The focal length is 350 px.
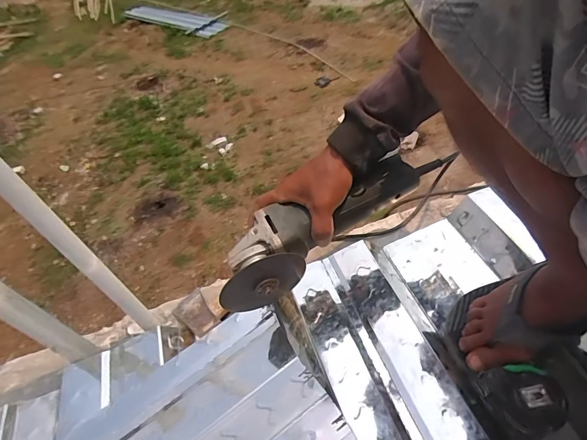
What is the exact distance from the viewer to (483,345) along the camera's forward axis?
44.3 cm

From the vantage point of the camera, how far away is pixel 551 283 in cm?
42.1

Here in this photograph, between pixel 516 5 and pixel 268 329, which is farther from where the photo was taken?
pixel 268 329

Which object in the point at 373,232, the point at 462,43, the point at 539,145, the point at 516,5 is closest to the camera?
the point at 516,5

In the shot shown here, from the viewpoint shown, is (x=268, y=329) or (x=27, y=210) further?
(x=268, y=329)

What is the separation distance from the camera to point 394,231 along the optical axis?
0.621 m

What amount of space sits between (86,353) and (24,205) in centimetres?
26.2

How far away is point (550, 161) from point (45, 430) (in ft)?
2.279

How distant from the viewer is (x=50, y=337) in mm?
497

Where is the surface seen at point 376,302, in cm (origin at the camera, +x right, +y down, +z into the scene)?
(12.1, 12.0, 50.3)

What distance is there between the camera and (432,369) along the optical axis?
42.7 cm

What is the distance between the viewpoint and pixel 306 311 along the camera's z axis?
0.514 meters

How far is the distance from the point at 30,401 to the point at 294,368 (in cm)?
42.6

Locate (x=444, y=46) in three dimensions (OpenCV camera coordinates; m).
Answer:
(0.088, -0.101, 0.197)

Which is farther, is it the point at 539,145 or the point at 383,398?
the point at 383,398

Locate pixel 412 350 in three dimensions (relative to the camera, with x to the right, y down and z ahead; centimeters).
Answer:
(15.6, 17.1, 44.7)

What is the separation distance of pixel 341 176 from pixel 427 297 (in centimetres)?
26.3

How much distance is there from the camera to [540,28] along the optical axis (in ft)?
0.555

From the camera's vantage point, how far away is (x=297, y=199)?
42.6 centimetres

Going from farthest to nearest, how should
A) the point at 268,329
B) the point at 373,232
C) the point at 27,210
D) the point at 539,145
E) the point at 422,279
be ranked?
the point at 373,232
the point at 422,279
the point at 268,329
the point at 27,210
the point at 539,145

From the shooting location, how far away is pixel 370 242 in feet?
2.017

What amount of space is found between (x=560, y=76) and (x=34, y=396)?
735 millimetres

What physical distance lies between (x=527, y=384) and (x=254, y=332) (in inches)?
13.27
